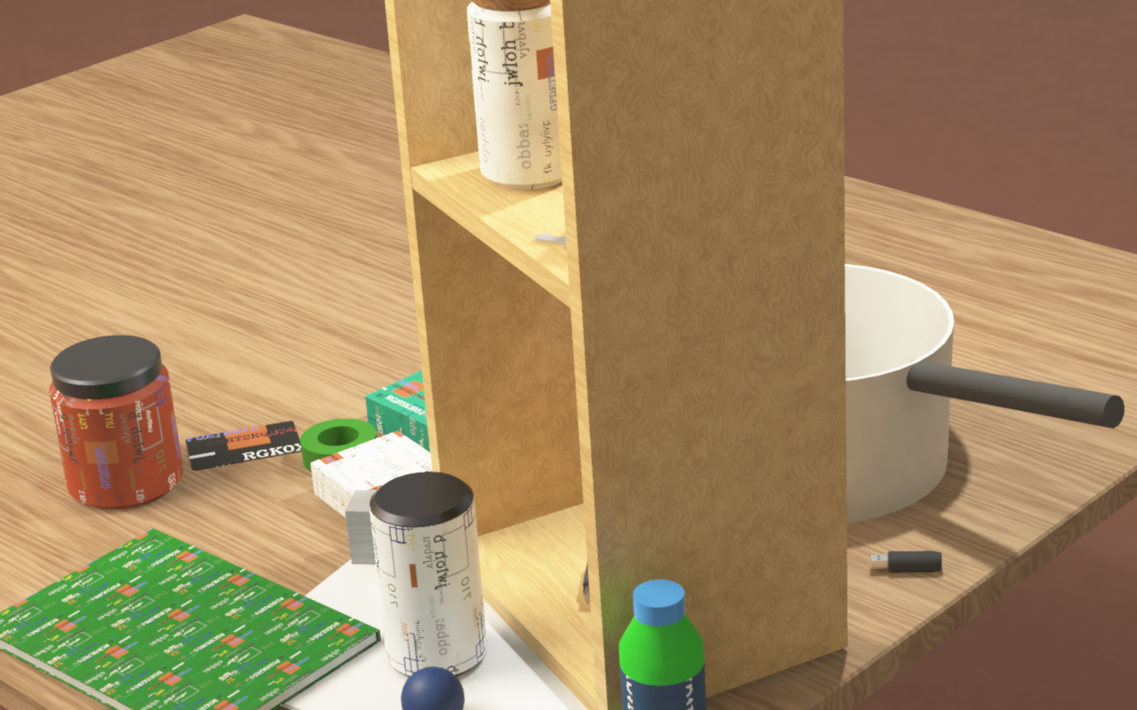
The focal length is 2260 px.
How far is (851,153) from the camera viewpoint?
13.889 ft

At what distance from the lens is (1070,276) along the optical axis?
1.947 m

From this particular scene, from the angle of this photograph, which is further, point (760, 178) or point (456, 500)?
point (456, 500)

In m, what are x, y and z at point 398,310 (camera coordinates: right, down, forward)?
(-0.148, -0.039, 1.968)

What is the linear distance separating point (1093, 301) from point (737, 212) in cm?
70.6

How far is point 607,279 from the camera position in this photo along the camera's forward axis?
1.260m

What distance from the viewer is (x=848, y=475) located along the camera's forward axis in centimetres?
158.2

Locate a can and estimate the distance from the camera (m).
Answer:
[429,572], 1.409 m

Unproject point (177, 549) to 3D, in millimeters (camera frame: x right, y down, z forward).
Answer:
(-277, 138, 1599)

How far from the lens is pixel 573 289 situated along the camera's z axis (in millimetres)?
1263

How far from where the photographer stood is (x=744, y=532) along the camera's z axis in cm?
137.8

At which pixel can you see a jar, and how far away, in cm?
(115, 422), 164.4 cm

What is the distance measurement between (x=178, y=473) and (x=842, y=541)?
546mm

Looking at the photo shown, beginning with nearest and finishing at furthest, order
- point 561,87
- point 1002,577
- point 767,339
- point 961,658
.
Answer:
point 561,87
point 767,339
point 1002,577
point 961,658

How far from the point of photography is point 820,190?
51.46 inches

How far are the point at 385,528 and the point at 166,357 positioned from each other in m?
0.567

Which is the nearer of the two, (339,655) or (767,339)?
(767,339)

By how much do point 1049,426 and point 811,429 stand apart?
0.400 meters

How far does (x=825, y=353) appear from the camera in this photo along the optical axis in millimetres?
1355
